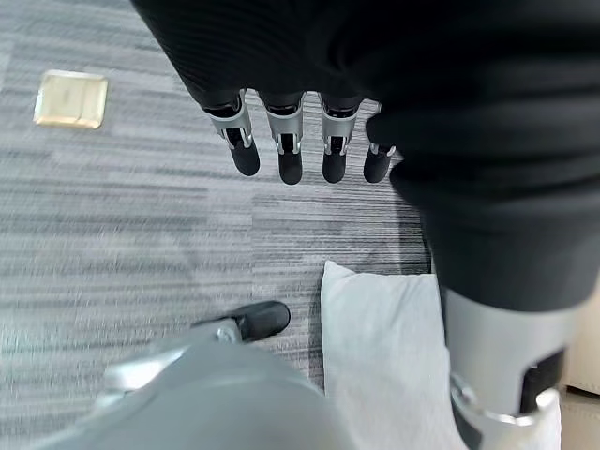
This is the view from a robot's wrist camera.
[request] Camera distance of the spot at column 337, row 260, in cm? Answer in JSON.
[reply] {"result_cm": 64}
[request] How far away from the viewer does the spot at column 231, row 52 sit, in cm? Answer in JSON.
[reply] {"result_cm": 8}
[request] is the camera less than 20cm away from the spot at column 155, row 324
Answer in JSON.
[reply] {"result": false}
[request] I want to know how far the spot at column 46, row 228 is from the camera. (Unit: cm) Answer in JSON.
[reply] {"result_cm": 53}
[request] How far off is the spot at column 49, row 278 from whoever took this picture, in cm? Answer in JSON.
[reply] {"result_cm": 51}
